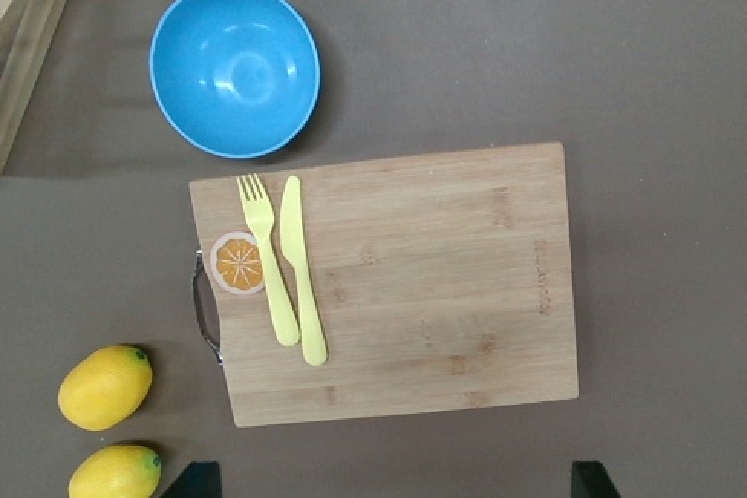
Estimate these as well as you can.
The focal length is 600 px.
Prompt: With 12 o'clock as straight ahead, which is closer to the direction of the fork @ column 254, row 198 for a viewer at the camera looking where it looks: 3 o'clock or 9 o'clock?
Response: 9 o'clock

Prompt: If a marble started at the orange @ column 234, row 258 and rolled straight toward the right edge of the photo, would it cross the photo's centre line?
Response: yes

